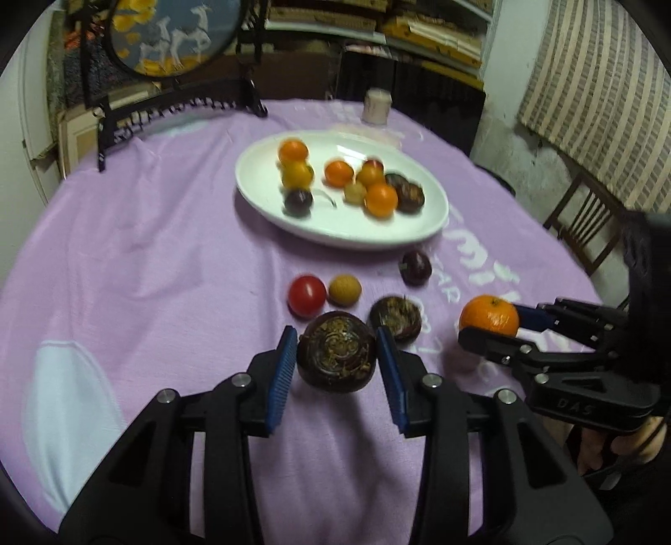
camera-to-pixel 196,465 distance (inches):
4.0
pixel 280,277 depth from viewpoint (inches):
8.3
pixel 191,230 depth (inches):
8.9
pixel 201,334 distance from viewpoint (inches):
6.4
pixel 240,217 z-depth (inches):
10.0
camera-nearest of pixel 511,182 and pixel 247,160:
pixel 247,160
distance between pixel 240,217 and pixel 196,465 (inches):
9.0
